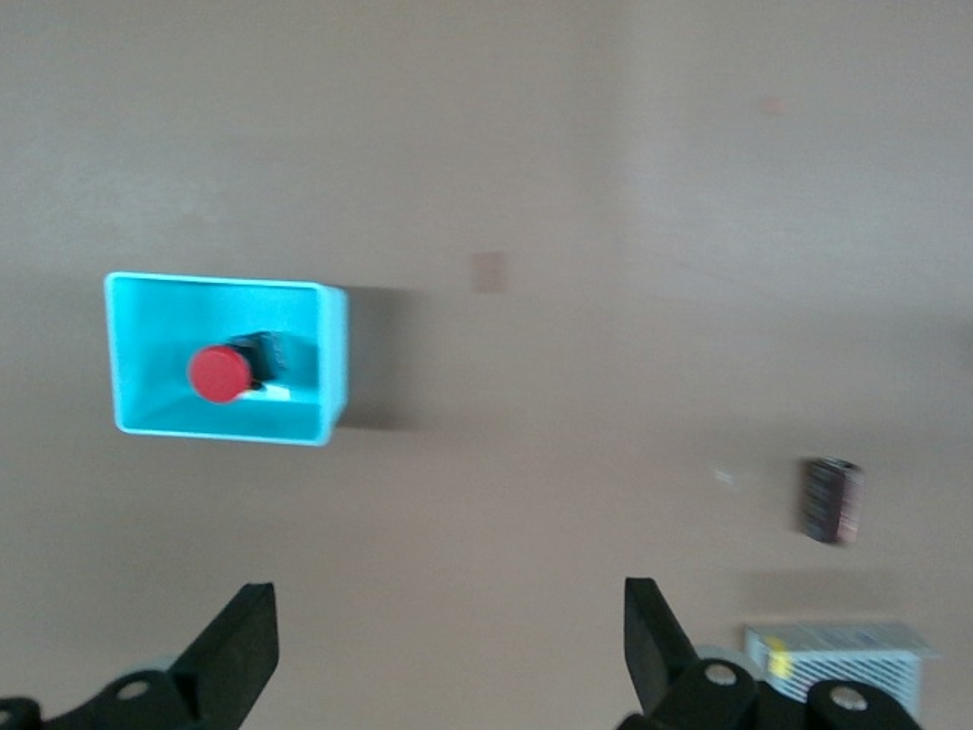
distance from camera to the cyan box at pixel x=163, y=315, in centimetres?
43.2 centimetres
How much is the width of the red button at pixel x=221, y=376, in centimetres?
3.8 centimetres
Estimate how far from the lens the red button at pixel x=221, y=376 is. I need it in centimetres.
38.2 centimetres
